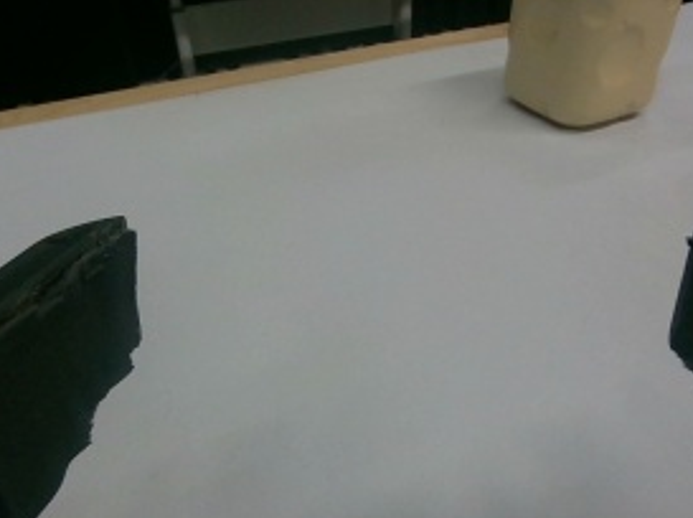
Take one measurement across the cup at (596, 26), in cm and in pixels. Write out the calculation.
True size: about 10.0 cm
Edge pixels: (510, 13), (668, 37)
Size in pixels = sqrt((668 - 510)^2 + (37 - 13)^2) = 160 px
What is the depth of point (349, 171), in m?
0.33
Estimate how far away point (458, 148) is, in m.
0.35
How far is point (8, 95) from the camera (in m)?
1.57
